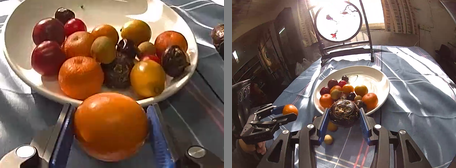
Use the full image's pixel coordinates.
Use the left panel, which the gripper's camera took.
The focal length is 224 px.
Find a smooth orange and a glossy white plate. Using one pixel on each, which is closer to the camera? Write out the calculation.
Smooth orange: at (110, 125), depth ≈ 10.1 cm
Glossy white plate: at (39, 8), depth ≈ 32.6 cm
Depths: 10.1 < 32.6
Answer: smooth orange
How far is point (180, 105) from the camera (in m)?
0.25
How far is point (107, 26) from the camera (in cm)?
27.9
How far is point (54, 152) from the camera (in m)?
0.08
